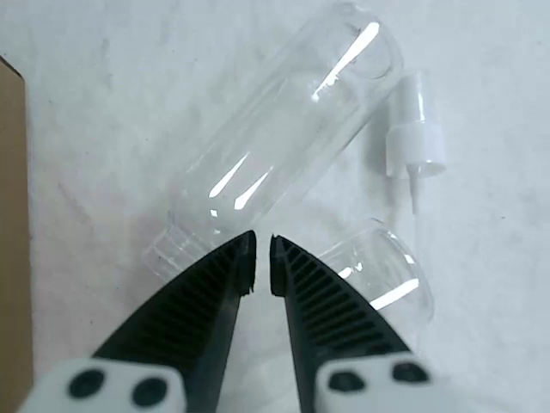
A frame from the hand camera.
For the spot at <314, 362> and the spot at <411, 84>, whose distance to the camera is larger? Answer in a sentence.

Measured from the camera, the farther of the spot at <314, 362> and the spot at <411, 84> is the spot at <411, 84>.

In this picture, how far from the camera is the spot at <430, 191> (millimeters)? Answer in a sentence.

The camera is separated from the spot at <430, 191> by 171 millimetres.

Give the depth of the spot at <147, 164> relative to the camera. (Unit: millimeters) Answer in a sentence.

The depth of the spot at <147, 164> is 165 millimetres.

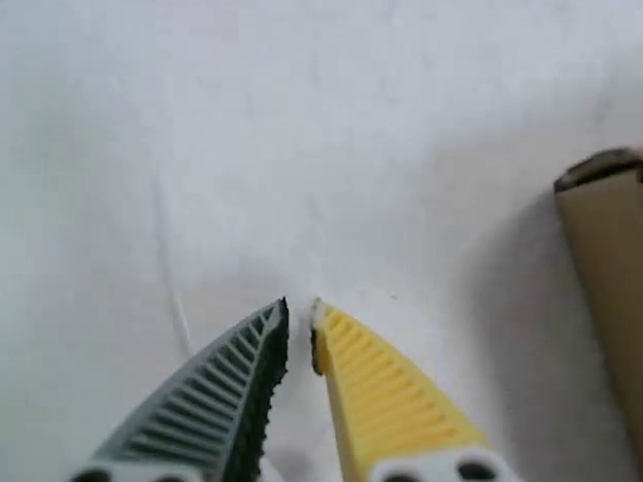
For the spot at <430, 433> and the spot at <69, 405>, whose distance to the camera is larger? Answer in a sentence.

Measured from the camera, the farther of the spot at <430, 433> and the spot at <69, 405> is the spot at <69, 405>.

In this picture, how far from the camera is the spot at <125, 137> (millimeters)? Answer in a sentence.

The camera is separated from the spot at <125, 137> by 167 millimetres.

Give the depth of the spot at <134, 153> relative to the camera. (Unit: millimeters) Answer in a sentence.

The depth of the spot at <134, 153> is 166 millimetres.

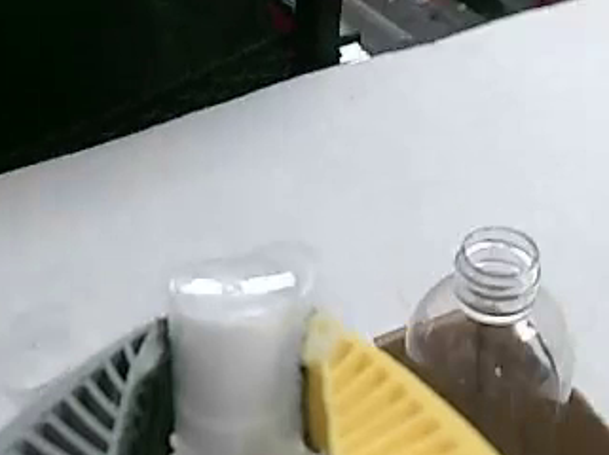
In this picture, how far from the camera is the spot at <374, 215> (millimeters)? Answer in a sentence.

The camera is separated from the spot at <374, 215> by 398 millimetres.

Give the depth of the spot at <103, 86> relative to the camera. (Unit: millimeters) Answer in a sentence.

The depth of the spot at <103, 86> is 603 millimetres.

